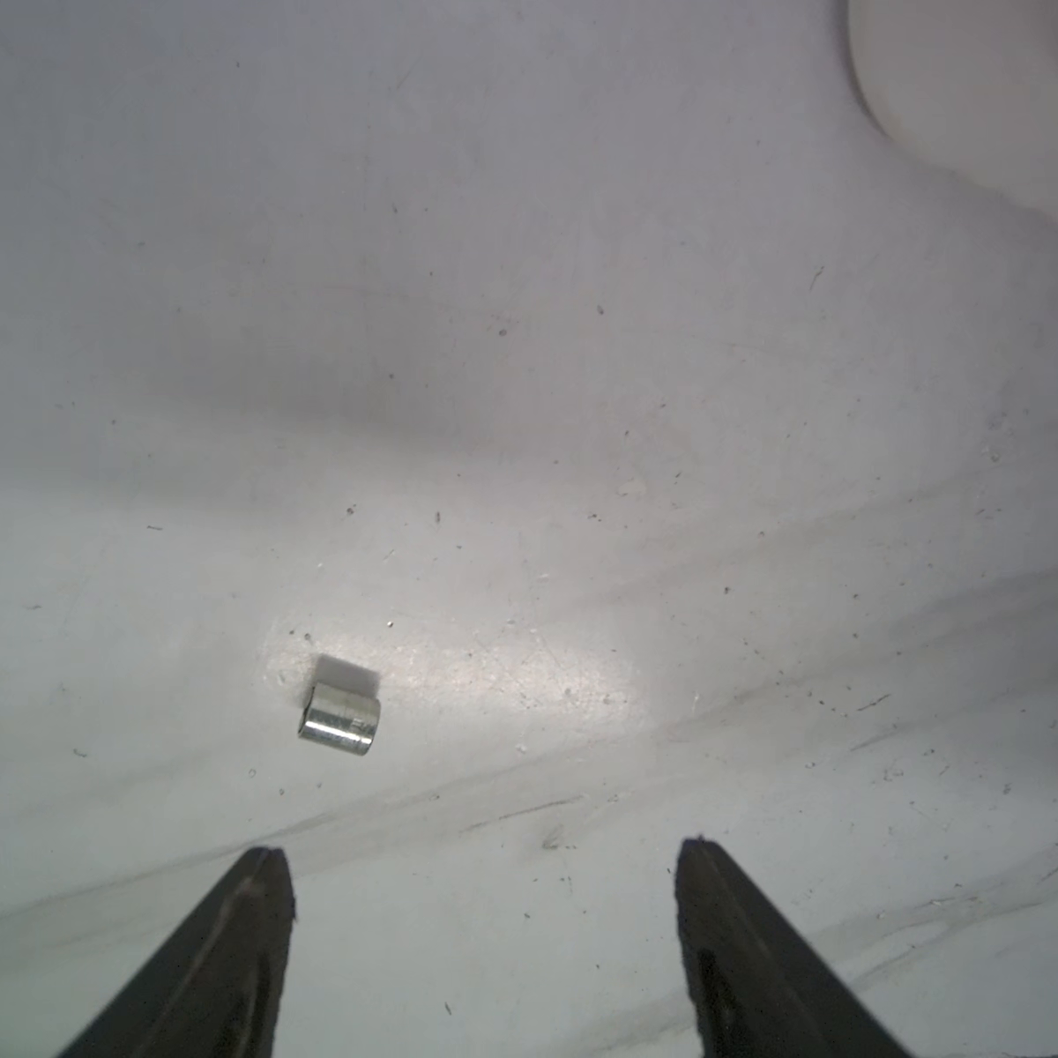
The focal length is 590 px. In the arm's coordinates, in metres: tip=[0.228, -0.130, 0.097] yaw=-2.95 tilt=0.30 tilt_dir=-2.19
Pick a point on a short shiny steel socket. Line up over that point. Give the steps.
Short shiny steel socket: at (340, 718)
Going straight down, the gripper lands at: (395, 632)
Gap right in the image ≈ -0.018 m
Gap up in the image ≈ -0.019 m
Image right, in the arm's axes = (cos(yaw), sin(yaw)) = (cos(-2.95), sin(-2.95)) = (-0.982, -0.190)
Image up, in the arm's axes = (-sin(yaw), cos(yaw)) = (0.190, -0.982)
Move = gap right × image right + gap up × image up = -0.018 × (-0.982, -0.190) + (-0.019) × (0.190, -0.982) = (0.014, 0.022) m
Goal = tip + move = (0.228, -0.130) + (0.014, 0.022) = (0.242, -0.108) m
Distance to move = √(0.014² + 0.022²) = 0.026 m
Already lined up (within 0.02 m)? 0.026 ≥ 0.02, so no
